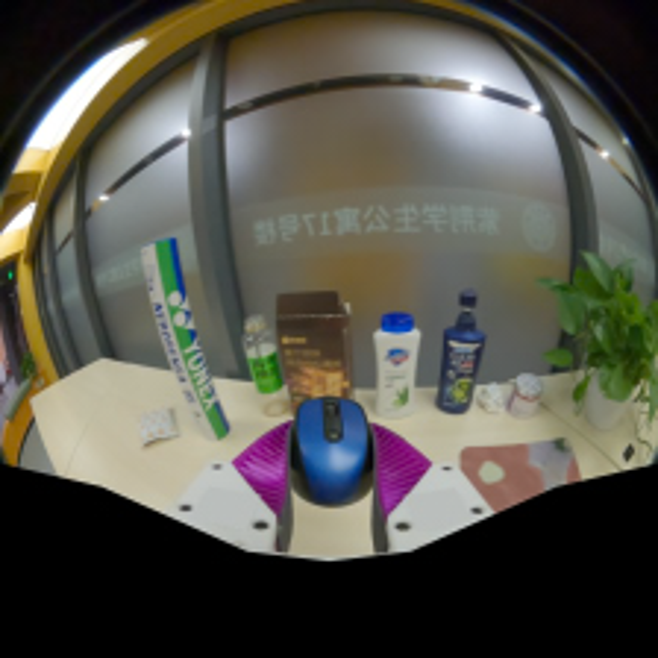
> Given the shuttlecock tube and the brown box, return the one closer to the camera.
the shuttlecock tube
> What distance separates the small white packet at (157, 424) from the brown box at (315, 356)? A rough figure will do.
~0.40 m
